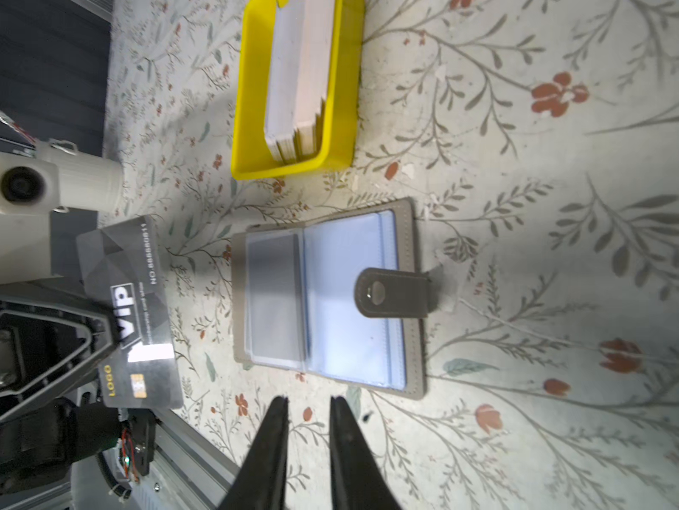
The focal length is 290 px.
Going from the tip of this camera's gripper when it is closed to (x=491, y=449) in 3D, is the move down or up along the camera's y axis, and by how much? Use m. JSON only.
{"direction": "down", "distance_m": 0.038}

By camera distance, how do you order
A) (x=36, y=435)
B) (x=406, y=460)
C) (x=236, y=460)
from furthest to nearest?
(x=36, y=435) > (x=236, y=460) > (x=406, y=460)

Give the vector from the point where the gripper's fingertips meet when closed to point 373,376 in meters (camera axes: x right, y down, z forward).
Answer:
(0.030, 0.019, 0.080)

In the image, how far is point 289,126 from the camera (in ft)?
0.56

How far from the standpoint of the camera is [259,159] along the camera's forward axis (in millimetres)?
220

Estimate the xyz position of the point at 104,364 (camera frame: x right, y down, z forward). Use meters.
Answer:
(-0.123, 0.053, 0.137)

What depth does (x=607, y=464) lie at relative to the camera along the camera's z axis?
0.12 m

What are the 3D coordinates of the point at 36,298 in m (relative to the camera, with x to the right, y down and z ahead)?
(-0.157, 0.021, 0.132)

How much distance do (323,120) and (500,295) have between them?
129 mm

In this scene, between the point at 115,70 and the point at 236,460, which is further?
the point at 115,70

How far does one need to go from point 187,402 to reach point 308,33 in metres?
0.35

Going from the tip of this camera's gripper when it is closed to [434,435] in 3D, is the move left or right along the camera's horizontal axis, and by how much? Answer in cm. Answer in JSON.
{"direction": "right", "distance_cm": 6.1}

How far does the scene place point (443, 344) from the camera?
16.0cm

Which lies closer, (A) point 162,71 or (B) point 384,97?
(B) point 384,97

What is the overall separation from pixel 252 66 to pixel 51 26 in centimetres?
70.0

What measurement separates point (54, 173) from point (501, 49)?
0.869ft

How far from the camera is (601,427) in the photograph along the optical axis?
12.6cm

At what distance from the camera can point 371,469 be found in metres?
0.07

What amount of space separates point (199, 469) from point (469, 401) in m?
0.29

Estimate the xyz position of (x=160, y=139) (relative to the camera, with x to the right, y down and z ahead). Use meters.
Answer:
(-0.261, -0.157, 0.385)

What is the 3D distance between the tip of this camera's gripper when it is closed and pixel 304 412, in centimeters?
13.4

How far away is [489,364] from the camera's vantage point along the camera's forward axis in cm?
14.8

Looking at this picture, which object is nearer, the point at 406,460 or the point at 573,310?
the point at 573,310

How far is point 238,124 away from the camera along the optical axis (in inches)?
8.22

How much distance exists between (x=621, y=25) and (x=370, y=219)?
128mm

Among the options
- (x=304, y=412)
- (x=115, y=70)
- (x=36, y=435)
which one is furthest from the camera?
(x=115, y=70)

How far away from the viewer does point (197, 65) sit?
0.33 meters
